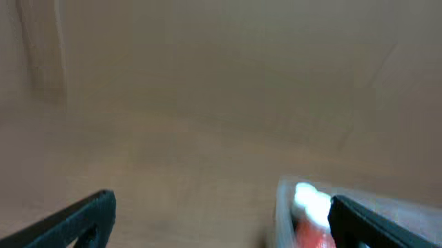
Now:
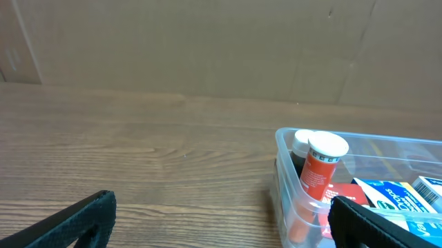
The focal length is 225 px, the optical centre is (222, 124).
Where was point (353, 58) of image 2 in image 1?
[358, 114]
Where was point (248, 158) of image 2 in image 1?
[249, 202]
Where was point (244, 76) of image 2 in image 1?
[255, 118]
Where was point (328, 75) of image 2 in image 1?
[333, 126]
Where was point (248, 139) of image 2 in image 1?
[252, 182]
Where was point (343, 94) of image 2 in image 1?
[346, 145]
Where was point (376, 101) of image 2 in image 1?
[377, 156]
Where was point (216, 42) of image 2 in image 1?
[232, 85]
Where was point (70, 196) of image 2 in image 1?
hidden
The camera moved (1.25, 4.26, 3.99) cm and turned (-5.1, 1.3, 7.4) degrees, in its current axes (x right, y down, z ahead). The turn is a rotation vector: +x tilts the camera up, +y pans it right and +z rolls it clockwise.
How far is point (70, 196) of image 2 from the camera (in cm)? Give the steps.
Same point in image 1: hidden, so can't triangulate
Depth: about 29.0 cm
